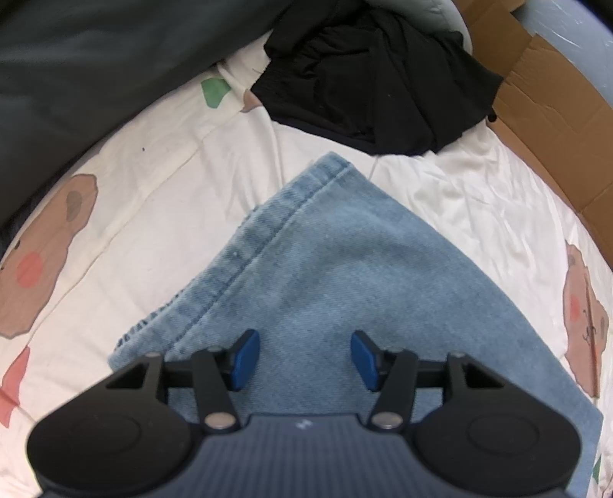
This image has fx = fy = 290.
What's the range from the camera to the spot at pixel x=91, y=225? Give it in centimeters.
18.8 cm

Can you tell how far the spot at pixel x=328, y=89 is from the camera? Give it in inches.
9.5 in

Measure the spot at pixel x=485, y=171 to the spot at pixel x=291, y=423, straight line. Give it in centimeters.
34.0 cm

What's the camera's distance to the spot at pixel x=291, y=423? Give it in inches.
2.3 in

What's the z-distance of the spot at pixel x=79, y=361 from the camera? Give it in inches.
5.7 in

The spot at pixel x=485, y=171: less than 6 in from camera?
Nope

